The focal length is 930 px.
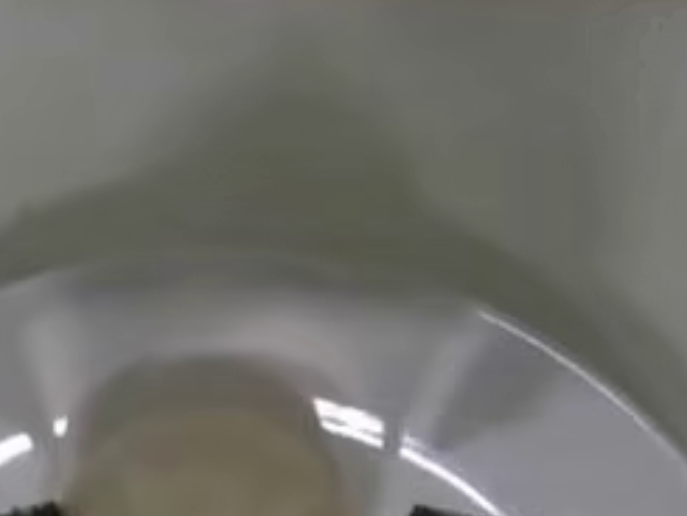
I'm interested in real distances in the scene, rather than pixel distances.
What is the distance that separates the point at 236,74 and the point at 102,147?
0.042 metres

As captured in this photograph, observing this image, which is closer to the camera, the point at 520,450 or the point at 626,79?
the point at 520,450

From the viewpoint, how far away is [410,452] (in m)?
0.250

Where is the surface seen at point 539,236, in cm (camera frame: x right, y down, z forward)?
(5.3, -0.5, 26.9)

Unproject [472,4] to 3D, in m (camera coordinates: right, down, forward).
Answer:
(0.034, -0.069, 0.269)

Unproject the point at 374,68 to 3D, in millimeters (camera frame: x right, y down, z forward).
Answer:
(7, -52, 264)

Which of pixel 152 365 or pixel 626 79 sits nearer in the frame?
pixel 152 365

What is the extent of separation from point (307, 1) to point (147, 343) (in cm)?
10.4

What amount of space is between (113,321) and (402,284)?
73mm

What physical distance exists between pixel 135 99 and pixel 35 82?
28 millimetres

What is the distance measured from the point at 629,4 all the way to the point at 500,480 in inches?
5.37

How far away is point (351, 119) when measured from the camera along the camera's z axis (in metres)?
0.262

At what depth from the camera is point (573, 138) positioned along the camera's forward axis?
272mm

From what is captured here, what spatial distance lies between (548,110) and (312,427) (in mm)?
109

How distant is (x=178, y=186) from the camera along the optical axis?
0.828ft

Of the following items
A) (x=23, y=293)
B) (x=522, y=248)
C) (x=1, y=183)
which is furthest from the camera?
(x=522, y=248)

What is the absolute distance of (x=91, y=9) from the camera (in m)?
0.250

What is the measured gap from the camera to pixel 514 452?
252 mm

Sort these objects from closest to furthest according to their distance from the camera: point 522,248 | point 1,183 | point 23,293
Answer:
point 23,293 → point 1,183 → point 522,248

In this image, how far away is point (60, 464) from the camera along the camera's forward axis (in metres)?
0.232

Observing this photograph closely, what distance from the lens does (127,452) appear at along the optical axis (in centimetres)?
21.9

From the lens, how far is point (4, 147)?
244mm
